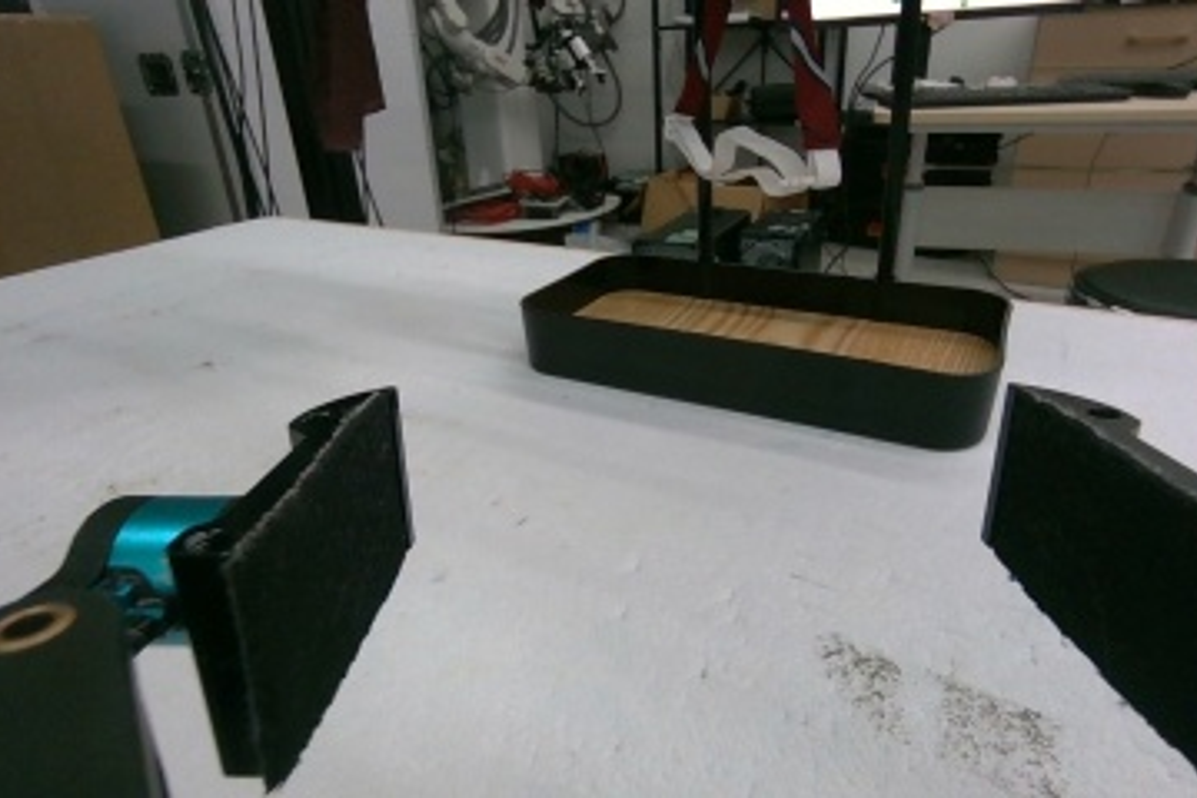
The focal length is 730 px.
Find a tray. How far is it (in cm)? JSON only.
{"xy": [849, 337], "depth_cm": 32.6}
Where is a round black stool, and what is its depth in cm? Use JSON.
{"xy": [1188, 290], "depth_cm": 102.5}
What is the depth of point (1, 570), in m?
0.218
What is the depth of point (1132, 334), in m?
0.339
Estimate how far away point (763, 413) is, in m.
0.281
